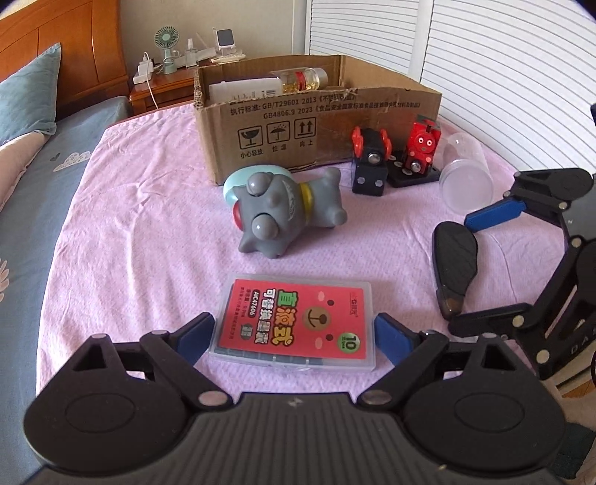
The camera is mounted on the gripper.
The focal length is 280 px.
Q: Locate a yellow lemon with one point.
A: This image doesn't seem to have a yellow lemon in it.
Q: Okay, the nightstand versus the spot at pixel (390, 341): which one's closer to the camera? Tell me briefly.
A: the spot at pixel (390, 341)
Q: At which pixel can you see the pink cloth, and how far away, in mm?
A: (149, 224), 210mm
